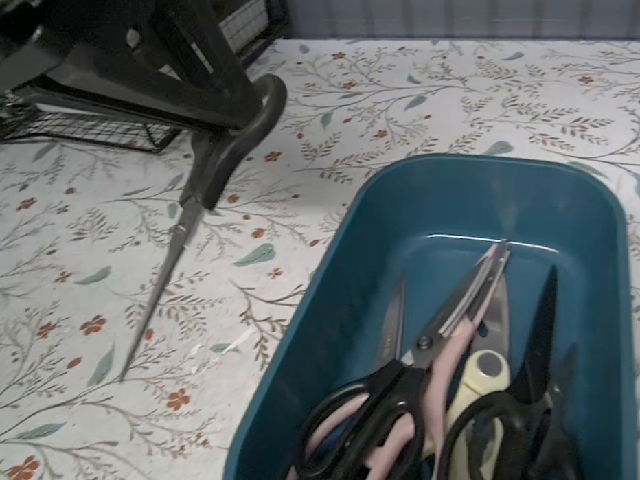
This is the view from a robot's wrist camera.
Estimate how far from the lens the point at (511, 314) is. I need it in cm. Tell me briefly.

Depth: 28.6cm.

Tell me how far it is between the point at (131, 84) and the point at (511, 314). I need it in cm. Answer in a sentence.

The distance is about 23.6cm.

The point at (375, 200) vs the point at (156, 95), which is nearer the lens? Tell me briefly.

Going with the point at (156, 95).

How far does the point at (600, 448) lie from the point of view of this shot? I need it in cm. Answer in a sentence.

Its depth is about 19.8cm.

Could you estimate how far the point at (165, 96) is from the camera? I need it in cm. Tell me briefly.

Maybe 18.7cm.

